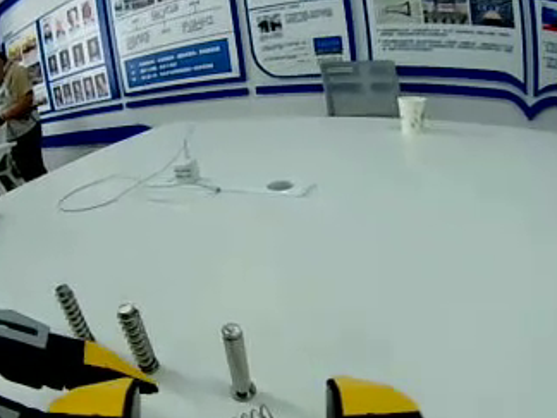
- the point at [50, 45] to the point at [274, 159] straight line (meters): 3.564
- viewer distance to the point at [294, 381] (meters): 0.223
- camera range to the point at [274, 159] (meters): 0.703
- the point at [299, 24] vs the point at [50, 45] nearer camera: point at [299, 24]
